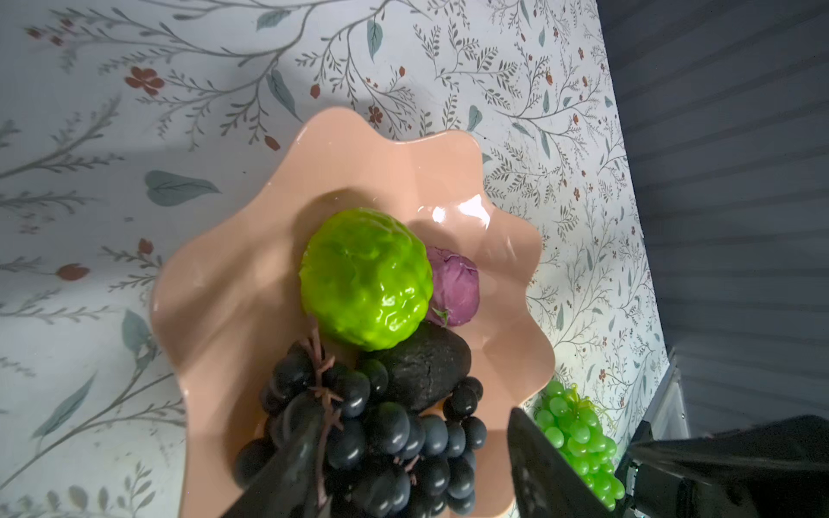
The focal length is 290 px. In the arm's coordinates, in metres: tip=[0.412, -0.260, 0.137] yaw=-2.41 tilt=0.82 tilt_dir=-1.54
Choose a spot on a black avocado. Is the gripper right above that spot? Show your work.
Black avocado: pixel (427, 362)
Going straight down, the gripper lands at: (362, 396)
Offset right in the image ~ 0.059 m
Offset up in the image ~ 0.002 m
Image right, in the arm's axes = (cos(yaw), sin(yaw)) = (cos(-2.41), sin(-2.41)) = (-0.744, -0.668)
Image up, in the arm's axes = (-sin(yaw), cos(yaw)) = (0.668, -0.744)
Move = offset right * image right + offset up * image up = 0.059 * (-0.744, -0.668) + 0.002 * (0.668, -0.744) = (-0.043, -0.041) m
New position = tip + move = (0.412, -0.260) + (-0.043, -0.041) = (0.369, -0.301) m
Length of the move = sqrt((-0.043)**2 + (-0.041)**2) = 0.059 m
Lined up (within 0.02 m)? 0.059 >= 0.02, so no
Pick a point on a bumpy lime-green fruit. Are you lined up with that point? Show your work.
Bumpy lime-green fruit: pixel (364, 270)
Going straight down, the gripper lands at: (362, 396)
Offset right in the image ~ 0.004 m
Offset up in the image ~ 0.051 m
Image right, in the arm's axes = (cos(yaw), sin(yaw)) = (cos(-2.41), sin(-2.41)) = (-0.744, -0.668)
Image up, in the arm's axes = (-sin(yaw), cos(yaw)) = (0.668, -0.744)
Move = offset right * image right + offset up * image up = 0.004 * (-0.744, -0.668) + 0.051 * (0.668, -0.744) = (0.031, -0.041) m
New position = tip + move = (0.412, -0.260) + (0.031, -0.041) = (0.443, -0.301) m
Length of the move = sqrt(0.031**2 + (-0.041)**2) = 0.051 m
Lined up (within 0.02 m)? 0.051 >= 0.02, so no
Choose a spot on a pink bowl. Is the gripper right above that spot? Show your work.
Pink bowl: pixel (229, 319)
Going straight down, the gripper lands at: (362, 396)
Offset right in the image ~ -0.048 m
Offset up in the image ~ 0.031 m
Image right, in the arm's axes = (cos(yaw), sin(yaw)) = (cos(-2.41), sin(-2.41)) = (-0.744, -0.668)
Image up, in the arm's axes = (-sin(yaw), cos(yaw)) = (0.668, -0.744)
Move = offset right * image right + offset up * image up = -0.048 * (-0.744, -0.668) + 0.031 * (0.668, -0.744) = (0.056, 0.009) m
New position = tip + move = (0.412, -0.260) + (0.056, 0.009) = (0.468, -0.251) m
Length of the move = sqrt(0.056**2 + 0.009**2) = 0.057 m
Lined up (within 0.02 m)? 0.057 >= 0.02, so no
